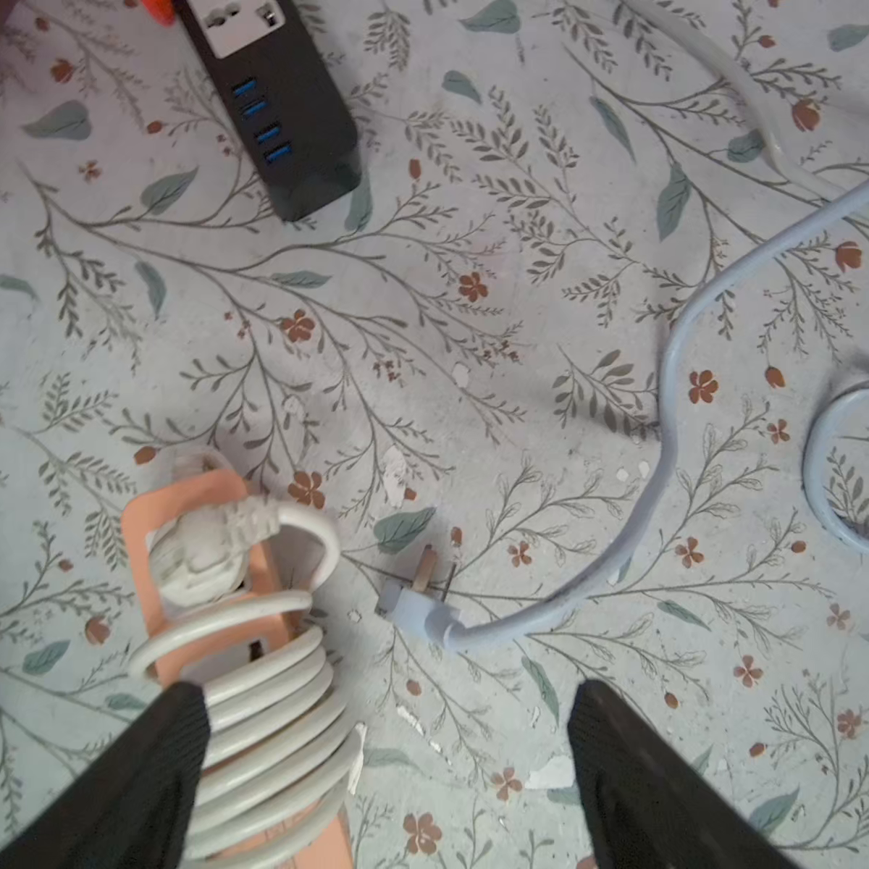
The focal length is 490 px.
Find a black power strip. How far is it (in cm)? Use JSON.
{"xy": [279, 97], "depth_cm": 21.3}
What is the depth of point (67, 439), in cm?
23.3
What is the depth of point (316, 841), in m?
0.180
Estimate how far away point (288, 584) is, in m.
0.233
